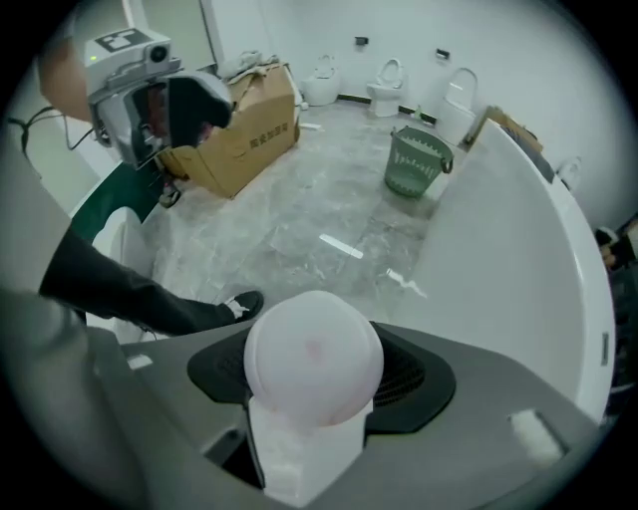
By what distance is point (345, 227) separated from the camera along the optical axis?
0.711 meters

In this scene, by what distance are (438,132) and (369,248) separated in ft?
6.863

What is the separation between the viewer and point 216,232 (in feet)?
2.433

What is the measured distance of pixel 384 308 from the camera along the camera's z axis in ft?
1.753

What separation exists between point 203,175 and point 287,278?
0.824m

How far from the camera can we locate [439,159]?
519 mm

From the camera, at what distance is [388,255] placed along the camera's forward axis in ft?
2.078

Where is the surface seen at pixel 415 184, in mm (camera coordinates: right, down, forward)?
(526, -356, 712)

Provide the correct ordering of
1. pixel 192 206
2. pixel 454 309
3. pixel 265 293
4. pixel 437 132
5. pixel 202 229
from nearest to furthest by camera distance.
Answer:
pixel 454 309 → pixel 265 293 → pixel 202 229 → pixel 192 206 → pixel 437 132

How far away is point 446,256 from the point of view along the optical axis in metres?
0.374

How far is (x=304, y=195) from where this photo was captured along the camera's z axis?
825 millimetres

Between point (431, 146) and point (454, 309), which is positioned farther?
point (431, 146)

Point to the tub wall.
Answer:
(508, 258)

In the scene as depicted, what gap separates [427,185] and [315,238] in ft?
2.286

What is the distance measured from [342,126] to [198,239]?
1.657m

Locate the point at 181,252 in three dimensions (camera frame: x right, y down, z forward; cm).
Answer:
(-80.5, 2.0, 69.4)

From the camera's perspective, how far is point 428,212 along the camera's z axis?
2.411ft

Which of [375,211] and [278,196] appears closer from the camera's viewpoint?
[375,211]
